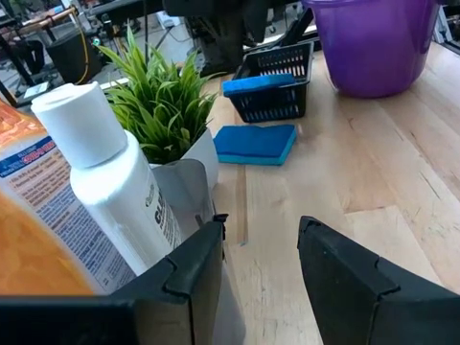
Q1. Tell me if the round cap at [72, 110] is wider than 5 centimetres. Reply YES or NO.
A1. NO

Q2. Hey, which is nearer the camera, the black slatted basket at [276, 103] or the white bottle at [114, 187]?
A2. the white bottle

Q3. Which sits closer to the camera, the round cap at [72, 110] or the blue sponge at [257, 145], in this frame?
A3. the round cap

